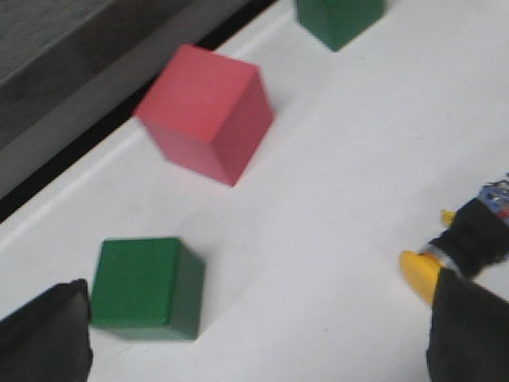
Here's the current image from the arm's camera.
> the small pink block @ (205, 112), width
Tell me briefly.
About 8.0 cm across.
> Estimate how far from the lens the small pink block @ (205, 112) is. Tell me briefly.
30.2 cm from the camera.
